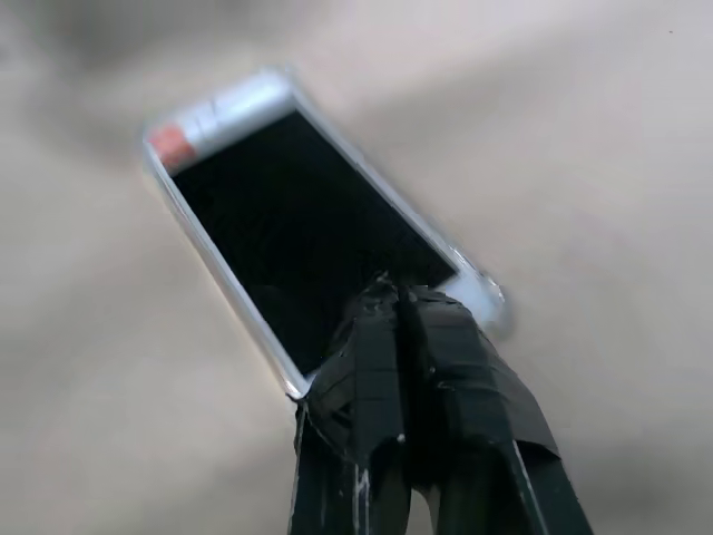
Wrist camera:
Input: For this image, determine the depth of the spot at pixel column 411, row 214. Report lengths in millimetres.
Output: 129 millimetres
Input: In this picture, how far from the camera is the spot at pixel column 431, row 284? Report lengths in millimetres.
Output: 119 millimetres
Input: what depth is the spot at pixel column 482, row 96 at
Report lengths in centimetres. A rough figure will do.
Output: 15 centimetres
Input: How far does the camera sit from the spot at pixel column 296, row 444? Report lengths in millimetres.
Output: 69 millimetres
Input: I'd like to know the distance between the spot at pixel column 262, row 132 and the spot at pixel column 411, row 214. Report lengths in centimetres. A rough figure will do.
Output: 6 centimetres
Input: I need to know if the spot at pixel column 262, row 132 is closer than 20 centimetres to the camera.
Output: yes
